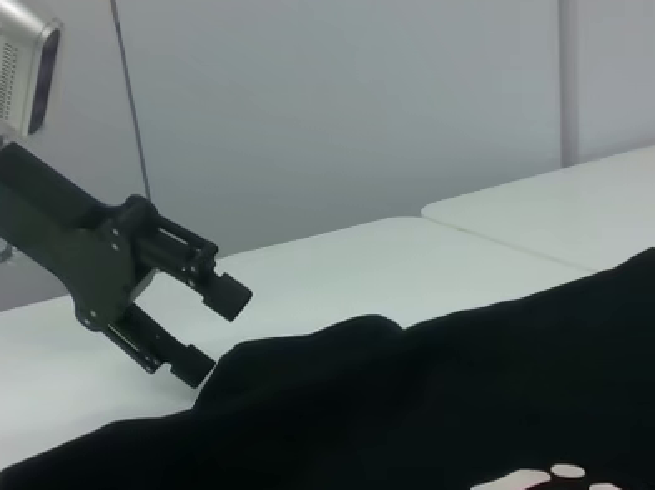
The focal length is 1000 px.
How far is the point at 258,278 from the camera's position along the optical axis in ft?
2.471

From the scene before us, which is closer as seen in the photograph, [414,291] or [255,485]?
[255,485]

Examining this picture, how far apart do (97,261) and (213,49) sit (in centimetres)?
35.7

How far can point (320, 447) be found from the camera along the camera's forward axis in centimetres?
46.0

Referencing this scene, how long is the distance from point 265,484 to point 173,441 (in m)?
0.054

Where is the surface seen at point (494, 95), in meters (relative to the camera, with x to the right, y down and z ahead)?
(0.152, -0.136, 0.936)

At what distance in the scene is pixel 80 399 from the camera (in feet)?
1.870

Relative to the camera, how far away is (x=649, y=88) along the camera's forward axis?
1.011 metres

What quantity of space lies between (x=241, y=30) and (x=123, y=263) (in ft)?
1.222

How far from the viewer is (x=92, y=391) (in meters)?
0.579

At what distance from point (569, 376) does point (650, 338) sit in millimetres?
67

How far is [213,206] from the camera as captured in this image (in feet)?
2.759

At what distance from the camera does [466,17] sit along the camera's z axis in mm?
902

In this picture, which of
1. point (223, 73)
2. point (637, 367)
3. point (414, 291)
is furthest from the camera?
point (223, 73)

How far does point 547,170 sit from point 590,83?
0.089 meters

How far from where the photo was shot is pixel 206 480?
1.435ft

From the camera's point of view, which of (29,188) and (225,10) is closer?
(29,188)

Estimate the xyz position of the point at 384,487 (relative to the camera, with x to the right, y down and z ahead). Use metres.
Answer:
(0.024, 0.104, 0.426)

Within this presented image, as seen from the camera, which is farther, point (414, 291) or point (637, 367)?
point (414, 291)

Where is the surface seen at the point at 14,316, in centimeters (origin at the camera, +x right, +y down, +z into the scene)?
(-23.0, 5.3, 73.3)

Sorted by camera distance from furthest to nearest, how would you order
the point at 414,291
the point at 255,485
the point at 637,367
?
the point at 414,291
the point at 637,367
the point at 255,485

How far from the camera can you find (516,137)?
958 millimetres

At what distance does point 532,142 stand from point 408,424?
548 mm
